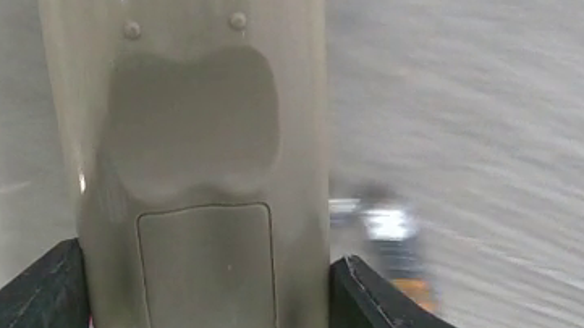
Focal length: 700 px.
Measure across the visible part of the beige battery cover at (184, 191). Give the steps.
Physical span ≈ 4.7 cm
Opposite edges: (75, 200), (327, 180)
Span in pixels = √((327 − 75)² + (200 − 180)²) = 253 px
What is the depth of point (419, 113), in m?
0.18
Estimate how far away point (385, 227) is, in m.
0.19
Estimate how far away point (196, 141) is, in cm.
12.2
